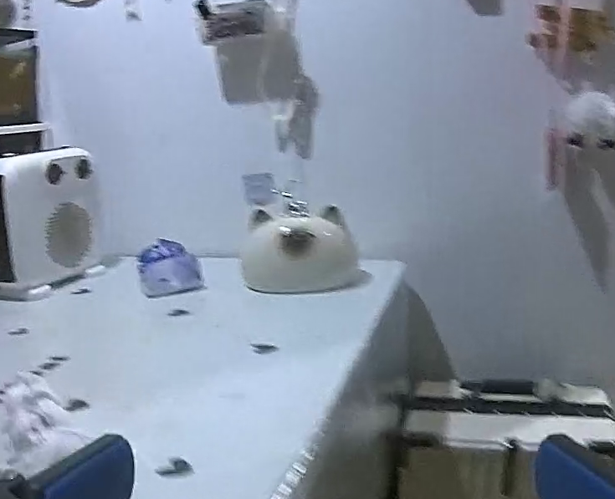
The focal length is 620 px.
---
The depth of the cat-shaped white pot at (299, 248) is 35 in.
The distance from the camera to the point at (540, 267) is 39 in.
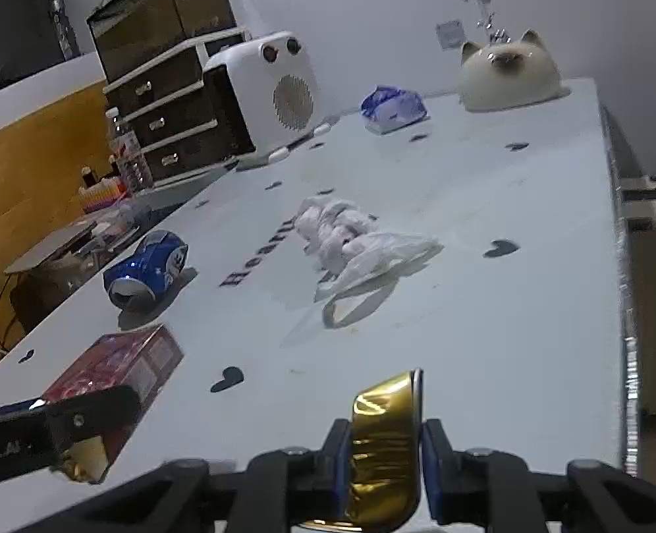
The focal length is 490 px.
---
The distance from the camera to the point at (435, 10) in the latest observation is 34 in.
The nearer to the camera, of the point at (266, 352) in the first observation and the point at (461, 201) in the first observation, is the point at (266, 352) in the first observation.
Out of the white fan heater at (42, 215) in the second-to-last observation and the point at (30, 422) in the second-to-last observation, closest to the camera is the point at (30, 422) in the second-to-last observation.
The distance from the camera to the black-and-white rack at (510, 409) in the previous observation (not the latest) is 36 in.
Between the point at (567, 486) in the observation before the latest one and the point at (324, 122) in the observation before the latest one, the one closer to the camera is the point at (567, 486) in the observation before the latest one.
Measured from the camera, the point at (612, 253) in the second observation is 12 in away.
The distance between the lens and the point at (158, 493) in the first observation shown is 16 in.
